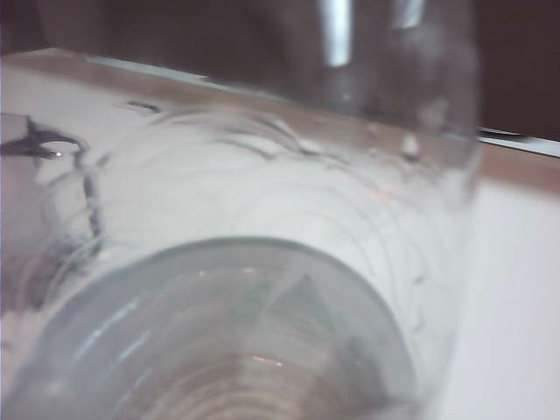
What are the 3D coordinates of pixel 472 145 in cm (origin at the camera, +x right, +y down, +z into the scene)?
(22.4, -7.5, 47.7)

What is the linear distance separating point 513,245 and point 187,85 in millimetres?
577

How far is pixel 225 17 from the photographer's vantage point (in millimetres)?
602

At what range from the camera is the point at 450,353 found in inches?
8.79

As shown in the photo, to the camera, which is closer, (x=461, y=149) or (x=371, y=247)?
(x=371, y=247)

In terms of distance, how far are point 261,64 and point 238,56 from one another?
44mm

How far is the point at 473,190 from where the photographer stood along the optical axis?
15.17 inches

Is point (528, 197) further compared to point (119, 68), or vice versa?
point (119, 68)

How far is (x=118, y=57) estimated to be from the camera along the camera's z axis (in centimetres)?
78.4

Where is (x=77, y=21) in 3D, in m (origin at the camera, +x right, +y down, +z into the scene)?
(-0.417, -0.377, 0.802)

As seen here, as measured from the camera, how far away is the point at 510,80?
43.0 centimetres

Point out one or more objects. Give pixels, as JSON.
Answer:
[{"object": "bottle", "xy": [263, 262]}]

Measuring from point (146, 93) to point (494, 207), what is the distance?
1.784 ft

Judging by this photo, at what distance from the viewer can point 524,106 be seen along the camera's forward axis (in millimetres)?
435

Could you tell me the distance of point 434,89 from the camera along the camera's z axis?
492mm

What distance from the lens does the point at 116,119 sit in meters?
0.546

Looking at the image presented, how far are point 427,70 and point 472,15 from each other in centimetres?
8.0

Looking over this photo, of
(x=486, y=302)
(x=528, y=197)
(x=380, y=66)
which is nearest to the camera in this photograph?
(x=486, y=302)
